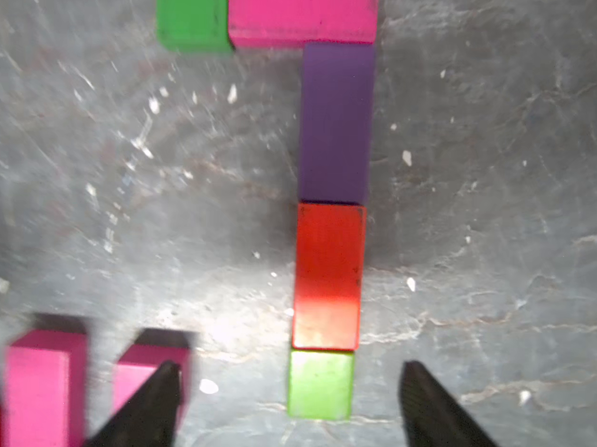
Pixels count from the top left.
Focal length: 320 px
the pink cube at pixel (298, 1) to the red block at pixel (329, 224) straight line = 8.6 cm
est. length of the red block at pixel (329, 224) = 6.0 cm
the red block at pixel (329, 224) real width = 2.8 cm
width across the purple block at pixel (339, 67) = 3.0 cm
